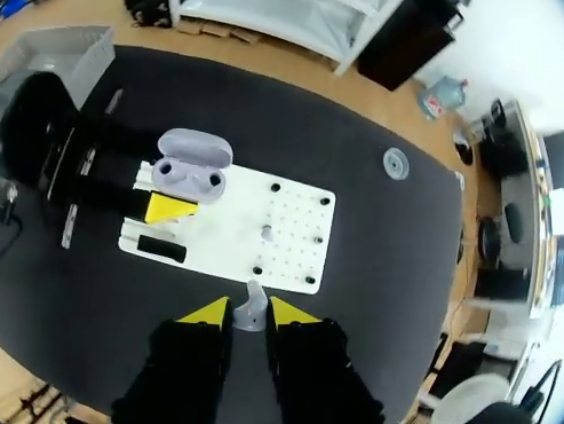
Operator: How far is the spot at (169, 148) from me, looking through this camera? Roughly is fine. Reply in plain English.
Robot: It's roughly 5 inches from the lens.
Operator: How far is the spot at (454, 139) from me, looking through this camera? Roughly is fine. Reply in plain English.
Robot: It's roughly 67 inches from the lens.
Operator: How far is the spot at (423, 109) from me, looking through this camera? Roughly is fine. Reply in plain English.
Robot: It's roughly 62 inches from the lens.
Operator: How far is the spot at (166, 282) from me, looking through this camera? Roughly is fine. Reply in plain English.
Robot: It's roughly 12 inches from the lens.
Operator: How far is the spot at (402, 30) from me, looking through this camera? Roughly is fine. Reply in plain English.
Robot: It's roughly 39 inches from the lens.
